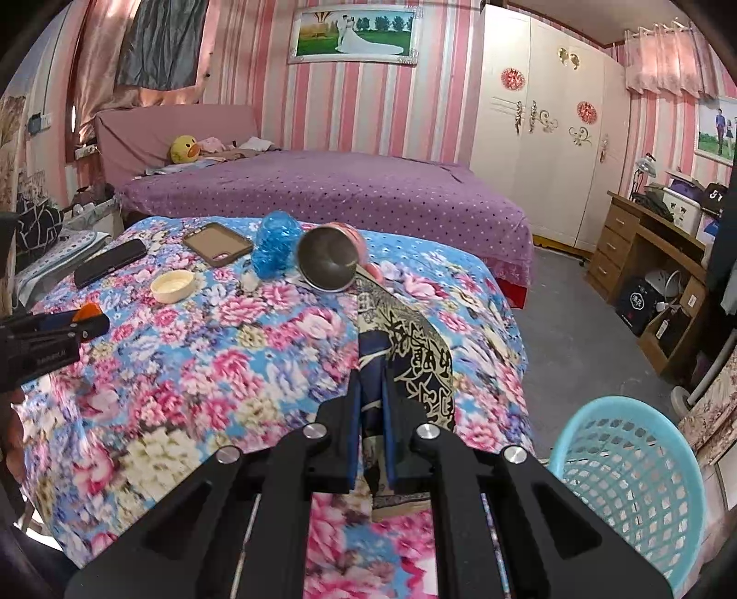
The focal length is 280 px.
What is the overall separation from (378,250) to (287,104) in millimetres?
2953

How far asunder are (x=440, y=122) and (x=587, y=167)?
1.48 meters

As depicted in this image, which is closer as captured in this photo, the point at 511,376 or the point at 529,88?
the point at 511,376

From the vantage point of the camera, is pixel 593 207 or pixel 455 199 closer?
pixel 455 199

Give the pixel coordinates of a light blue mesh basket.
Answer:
(627, 475)

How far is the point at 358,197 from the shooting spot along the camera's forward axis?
94.7 centimetres

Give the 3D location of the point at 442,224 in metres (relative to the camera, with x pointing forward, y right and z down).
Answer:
(0.946, 0.257, -0.275)

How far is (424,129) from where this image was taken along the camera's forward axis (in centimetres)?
239.5

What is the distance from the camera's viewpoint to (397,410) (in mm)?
87

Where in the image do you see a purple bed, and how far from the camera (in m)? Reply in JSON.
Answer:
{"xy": [323, 194], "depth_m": 0.962}

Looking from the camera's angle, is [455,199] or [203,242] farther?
[455,199]

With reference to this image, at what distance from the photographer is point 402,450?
71mm

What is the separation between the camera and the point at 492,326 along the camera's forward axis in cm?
29.8

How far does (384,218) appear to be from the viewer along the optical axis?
38.14 inches

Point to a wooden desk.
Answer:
(645, 258)

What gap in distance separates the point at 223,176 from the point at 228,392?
1.24m

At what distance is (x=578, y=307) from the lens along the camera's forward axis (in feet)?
4.48

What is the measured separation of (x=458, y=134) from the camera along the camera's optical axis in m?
2.36

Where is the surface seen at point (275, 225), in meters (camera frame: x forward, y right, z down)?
(0.334, -0.117, -0.097)

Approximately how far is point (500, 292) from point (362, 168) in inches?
45.27
